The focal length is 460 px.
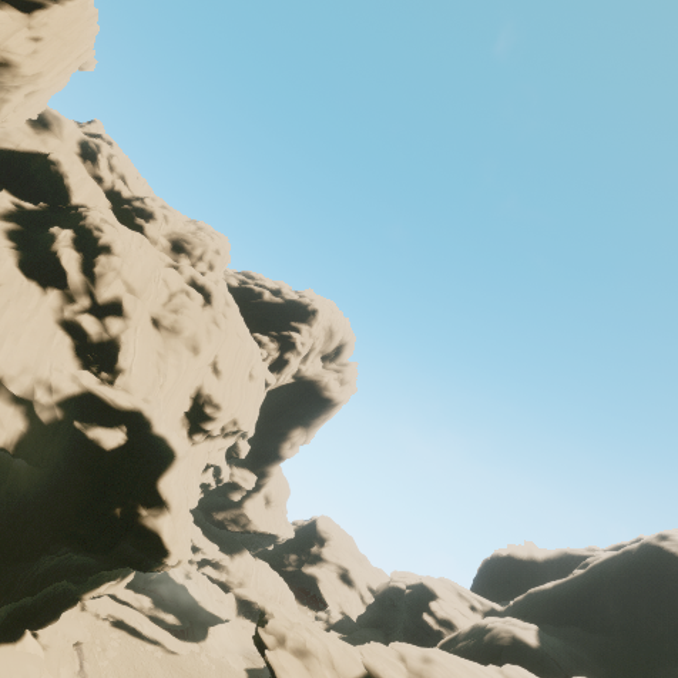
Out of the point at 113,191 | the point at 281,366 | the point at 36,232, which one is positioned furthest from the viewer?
the point at 281,366

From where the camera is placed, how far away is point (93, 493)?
23588 millimetres

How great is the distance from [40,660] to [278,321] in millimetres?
40355

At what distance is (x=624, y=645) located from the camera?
150 ft

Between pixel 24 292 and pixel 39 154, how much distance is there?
21.7 meters

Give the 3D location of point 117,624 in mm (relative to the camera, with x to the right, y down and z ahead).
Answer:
(-23462, 30025, 47882)

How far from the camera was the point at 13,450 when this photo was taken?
21.9m

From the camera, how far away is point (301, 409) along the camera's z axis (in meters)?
70.3

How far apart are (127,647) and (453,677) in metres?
37.5

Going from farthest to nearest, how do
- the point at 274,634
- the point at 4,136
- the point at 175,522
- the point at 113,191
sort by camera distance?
1. the point at 113,191
2. the point at 4,136
3. the point at 274,634
4. the point at 175,522

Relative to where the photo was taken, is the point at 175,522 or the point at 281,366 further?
the point at 281,366

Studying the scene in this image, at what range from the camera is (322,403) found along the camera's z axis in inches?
2780

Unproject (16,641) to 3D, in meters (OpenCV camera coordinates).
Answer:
(-25.37, 23.67, 35.37)

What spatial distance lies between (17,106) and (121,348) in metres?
19.7

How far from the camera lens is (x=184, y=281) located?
41068 mm

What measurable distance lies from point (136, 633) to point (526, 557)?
58.6m

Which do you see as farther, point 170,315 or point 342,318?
point 342,318

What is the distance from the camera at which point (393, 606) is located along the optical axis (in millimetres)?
66395

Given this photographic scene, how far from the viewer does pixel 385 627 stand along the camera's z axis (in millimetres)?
62539

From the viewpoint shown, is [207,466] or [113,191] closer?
[207,466]

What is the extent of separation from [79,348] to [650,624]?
5740cm

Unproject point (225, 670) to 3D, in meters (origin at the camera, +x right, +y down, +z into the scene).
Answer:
(-12.68, 36.61, 50.85)

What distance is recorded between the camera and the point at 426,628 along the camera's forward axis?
175 ft
